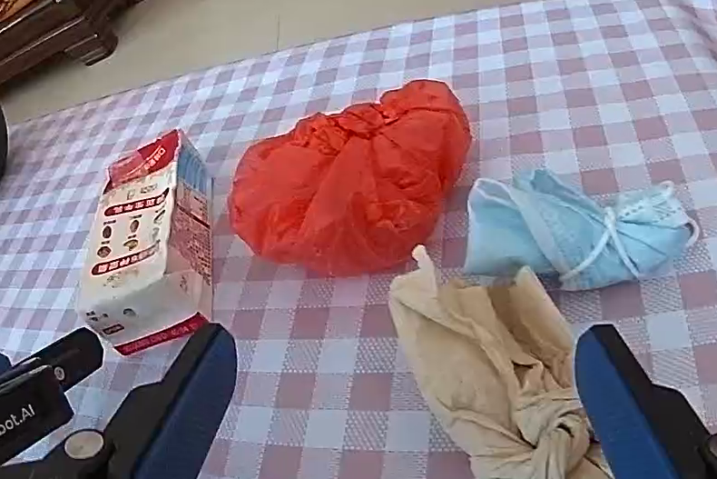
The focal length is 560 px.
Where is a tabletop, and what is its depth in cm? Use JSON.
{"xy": [624, 66], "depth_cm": 26.9}
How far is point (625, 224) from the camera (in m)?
0.17
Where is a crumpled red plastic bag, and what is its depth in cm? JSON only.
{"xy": [348, 174], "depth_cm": 19.0}
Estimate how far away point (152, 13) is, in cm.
201.3
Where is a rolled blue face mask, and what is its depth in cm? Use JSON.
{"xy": [580, 229], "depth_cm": 16.7}
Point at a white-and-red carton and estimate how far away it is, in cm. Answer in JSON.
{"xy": [149, 243], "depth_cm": 21.8}
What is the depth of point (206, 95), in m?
0.37
